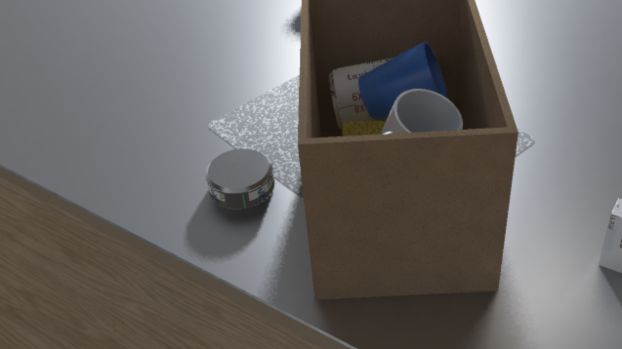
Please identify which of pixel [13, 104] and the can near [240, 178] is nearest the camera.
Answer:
The nearer one is the can near [240, 178].
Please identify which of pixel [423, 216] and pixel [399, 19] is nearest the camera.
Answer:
The nearer one is pixel [423, 216].
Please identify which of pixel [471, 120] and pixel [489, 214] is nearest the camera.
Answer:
The nearer one is pixel [489, 214].
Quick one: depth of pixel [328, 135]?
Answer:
It's 105.7 centimetres away.
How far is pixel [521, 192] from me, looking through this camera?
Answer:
Estimated at 95.0 centimetres.
